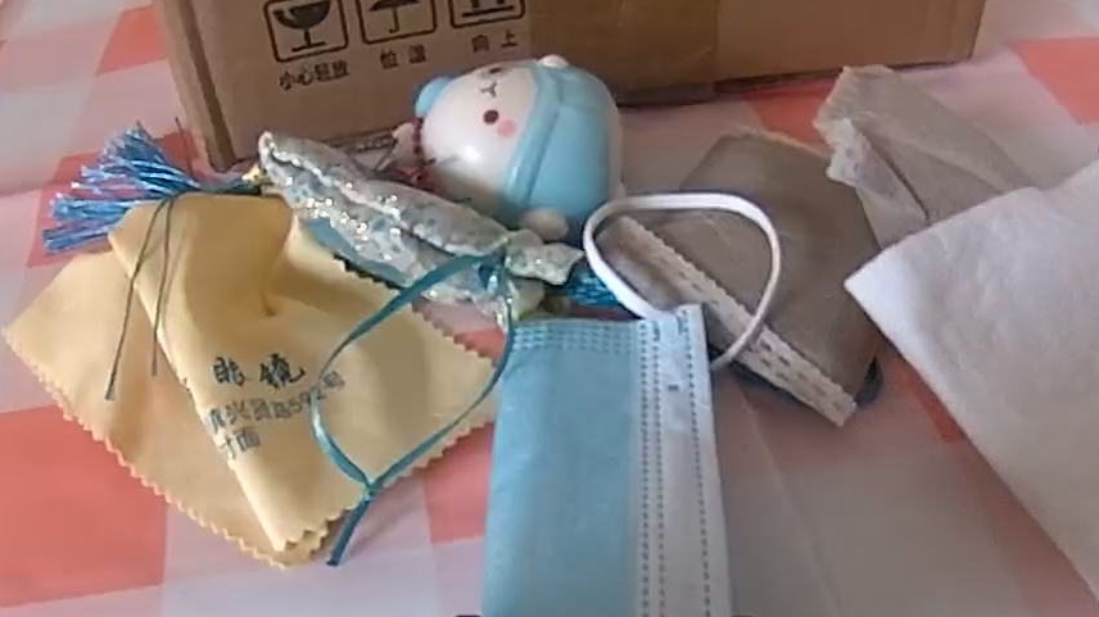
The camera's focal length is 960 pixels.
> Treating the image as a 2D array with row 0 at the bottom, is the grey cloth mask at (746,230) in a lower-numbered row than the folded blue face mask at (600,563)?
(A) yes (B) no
B
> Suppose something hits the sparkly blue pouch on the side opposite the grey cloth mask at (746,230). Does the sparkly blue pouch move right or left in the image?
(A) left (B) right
B
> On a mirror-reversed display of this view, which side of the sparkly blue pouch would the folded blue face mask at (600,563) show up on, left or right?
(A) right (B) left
B
